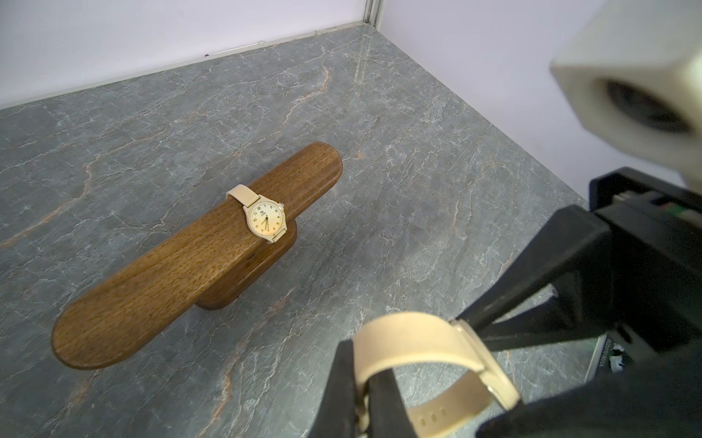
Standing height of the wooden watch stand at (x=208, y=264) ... 3 inches
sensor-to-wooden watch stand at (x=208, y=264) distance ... 8 inches
